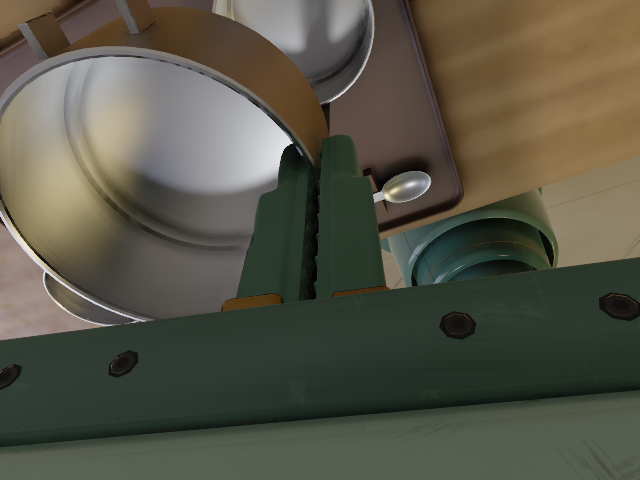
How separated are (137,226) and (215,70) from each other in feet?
0.387

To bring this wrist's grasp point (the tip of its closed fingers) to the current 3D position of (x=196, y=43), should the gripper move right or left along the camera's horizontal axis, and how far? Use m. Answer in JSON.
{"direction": "left", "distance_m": 0.035}

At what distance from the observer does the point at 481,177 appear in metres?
0.427

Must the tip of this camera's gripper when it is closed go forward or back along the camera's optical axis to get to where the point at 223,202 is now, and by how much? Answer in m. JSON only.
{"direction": "forward", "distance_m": 0.053}

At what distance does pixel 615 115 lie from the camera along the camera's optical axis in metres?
0.384

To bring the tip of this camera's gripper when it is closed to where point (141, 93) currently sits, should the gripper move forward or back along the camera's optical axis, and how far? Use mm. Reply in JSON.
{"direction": "forward", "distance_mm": 21}

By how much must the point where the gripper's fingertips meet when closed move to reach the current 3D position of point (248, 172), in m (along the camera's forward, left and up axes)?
(0.043, 0.033, 0.004)

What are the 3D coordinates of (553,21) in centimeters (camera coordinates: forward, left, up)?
(33.7, -18.3, 17.1)

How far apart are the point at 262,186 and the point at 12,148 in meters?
0.094

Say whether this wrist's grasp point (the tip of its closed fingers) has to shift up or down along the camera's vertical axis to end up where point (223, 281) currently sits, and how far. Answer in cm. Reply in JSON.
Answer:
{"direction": "down", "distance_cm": 4.6}

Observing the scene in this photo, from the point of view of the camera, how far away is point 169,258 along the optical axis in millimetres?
204

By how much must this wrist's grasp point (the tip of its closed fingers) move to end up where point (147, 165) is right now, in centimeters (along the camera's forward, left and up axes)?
(4.1, 7.8, 0.7)

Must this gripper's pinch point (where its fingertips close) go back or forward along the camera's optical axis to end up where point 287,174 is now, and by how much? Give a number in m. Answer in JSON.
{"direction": "back", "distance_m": 0.022}

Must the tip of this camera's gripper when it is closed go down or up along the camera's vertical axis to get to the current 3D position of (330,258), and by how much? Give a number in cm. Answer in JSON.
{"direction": "down", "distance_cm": 3.1}

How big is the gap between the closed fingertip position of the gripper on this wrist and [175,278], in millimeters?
92

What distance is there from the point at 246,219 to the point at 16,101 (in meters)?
0.102

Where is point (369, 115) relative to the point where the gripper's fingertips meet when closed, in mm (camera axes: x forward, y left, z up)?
(234, -43, 85)

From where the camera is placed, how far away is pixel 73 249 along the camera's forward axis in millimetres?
172

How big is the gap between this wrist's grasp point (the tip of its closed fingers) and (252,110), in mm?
46

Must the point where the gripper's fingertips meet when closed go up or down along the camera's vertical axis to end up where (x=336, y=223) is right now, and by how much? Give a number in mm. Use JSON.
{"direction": "down", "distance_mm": 23}
